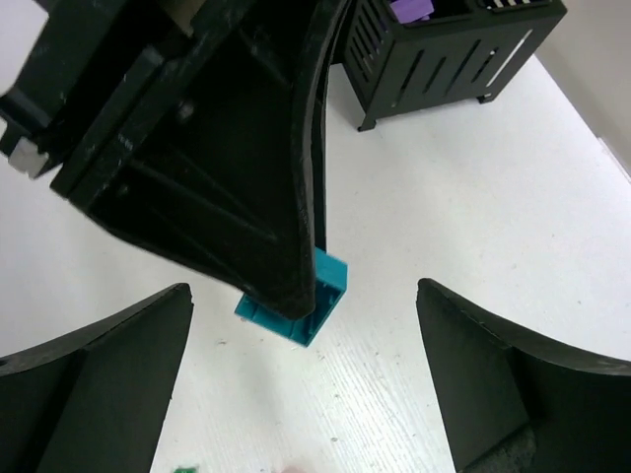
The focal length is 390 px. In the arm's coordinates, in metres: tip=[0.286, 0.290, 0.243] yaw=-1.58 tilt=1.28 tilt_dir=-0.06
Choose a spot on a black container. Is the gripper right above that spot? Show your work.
Black container: at (455, 56)
Where the gripper would land: (303, 289)
Error right in the image ≈ 0.157 m
Error up in the image ≈ 0.263 m
Image right, in the arm's axes = (cos(yaw), sin(yaw)) = (cos(-1.58), sin(-1.58)) = (-0.009, -1.000)
Image up, in the arm's axes = (-sin(yaw), cos(yaw)) = (1.000, -0.009)
Move = error right × image right + error up × image up = 0.157 × (-0.009, -1.000) + 0.263 × (1.000, -0.009) = (0.262, -0.159) m
New position = tip + move = (0.286, 0.290) + (0.262, -0.159) = (0.548, 0.131) m
Length of the move = √(0.262² + (-0.159)²) = 0.306 m
Lined up (within 0.02 m)? 0.306 ≥ 0.02, so no
